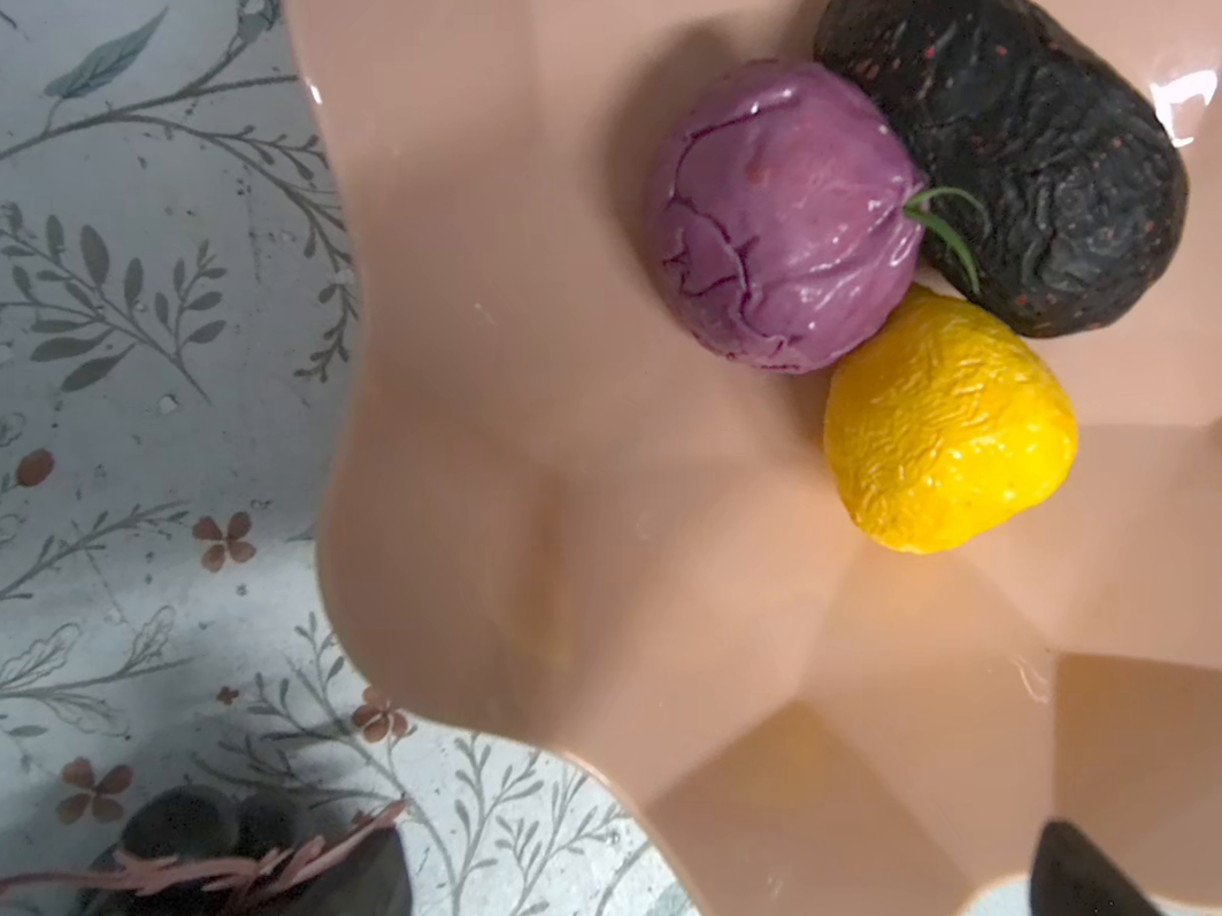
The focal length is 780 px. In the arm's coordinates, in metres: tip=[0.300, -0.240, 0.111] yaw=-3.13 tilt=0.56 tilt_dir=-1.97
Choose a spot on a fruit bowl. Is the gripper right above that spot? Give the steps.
Fruit bowl: at (604, 577)
Going straight down, the gripper lands at: (640, 733)
Offset right in the picture ≈ -0.005 m
Offset up in the picture ≈ 0.025 m
Picture right, in the arm's axes = (cos(yaw), sin(yaw)) = (cos(-3.13), sin(-3.13)) = (-1.000, -0.012)
Picture up, in the arm's axes = (-sin(yaw), cos(yaw)) = (0.012, -1.000)
Move = offset right * picture right + offset up * picture up = -0.005 * (-1.000, -0.012) + 0.025 * (0.012, -1.000) = (0.005, -0.025) m
New position = tip + move = (0.300, -0.240) + (0.005, -0.025) = (0.305, -0.265) m
Distance to move = sqrt(0.005^2 + (-0.025)^2) = 0.025 m
Lined up (within 0.02 m)? 0.025 >= 0.02, so no
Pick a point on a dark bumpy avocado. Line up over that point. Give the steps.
Dark bumpy avocado: at (1025, 126)
Going straight down, the gripper lands at: (640, 733)
Offset right in the picture ≈ 0.074 m
Offset up in the picture ≈ 0.108 m
Picture right, in the arm's axes = (cos(yaw), sin(yaw)) = (cos(-3.13), sin(-3.13)) = (-1.000, -0.012)
Picture up, in the arm's axes = (-sin(yaw), cos(yaw)) = (0.012, -1.000)
Move = offset right * picture right + offset up * picture up = 0.074 * (-1.000, -0.012) + 0.108 * (0.012, -1.000) = (-0.073, -0.109) m
New position = tip + move = (0.300, -0.240) + (-0.073, -0.109) = (0.227, -0.349) m
Distance to move = sqrt((-0.073)^2 + (-0.109)^2) = 0.131 m
Lined up before moving (within 0.02 m)? 0.131 >= 0.02, so no
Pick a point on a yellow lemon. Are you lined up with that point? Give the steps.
Yellow lemon: at (948, 418)
Going straight down, the gripper lands at: (640, 733)
Offset right in the picture ≈ 0.061 m
Offset up in the picture ≈ 0.055 m
Picture right, in the arm's axes = (cos(yaw), sin(yaw)) = (cos(-3.13), sin(-3.13)) = (-1.000, -0.012)
Picture up, in the arm's axes = (-sin(yaw), cos(yaw)) = (0.012, -1.000)
Move = offset right * picture right + offset up * picture up = 0.061 * (-1.000, -0.012) + 0.055 * (0.012, -1.000) = (-0.060, -0.056) m
New position = tip + move = (0.300, -0.240) + (-0.060, -0.056) = (0.240, -0.296) m
Distance to move = sqrt((-0.060)^2 + (-0.056)^2) = 0.082 m
Lined up (within 0.02 m)? 0.082 >= 0.02, so no
